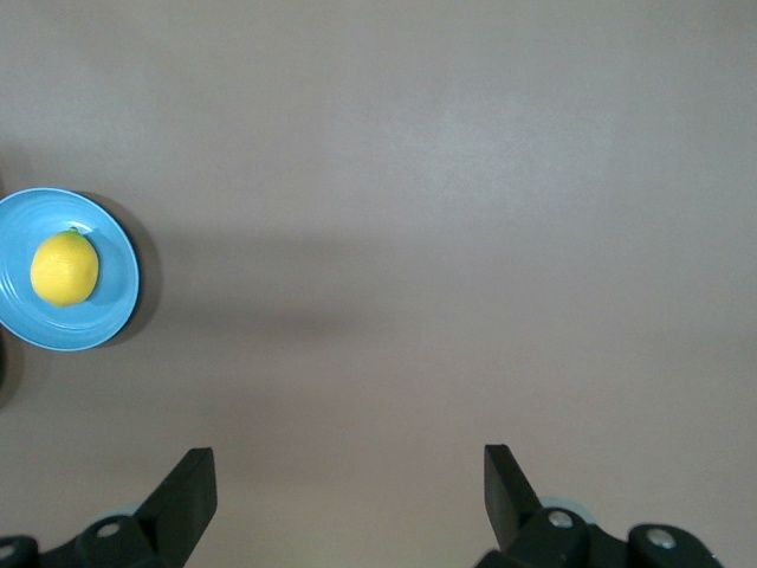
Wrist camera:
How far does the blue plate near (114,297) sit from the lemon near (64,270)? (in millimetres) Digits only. 67
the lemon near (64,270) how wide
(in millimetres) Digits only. 80
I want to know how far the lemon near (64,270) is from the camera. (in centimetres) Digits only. 51.5
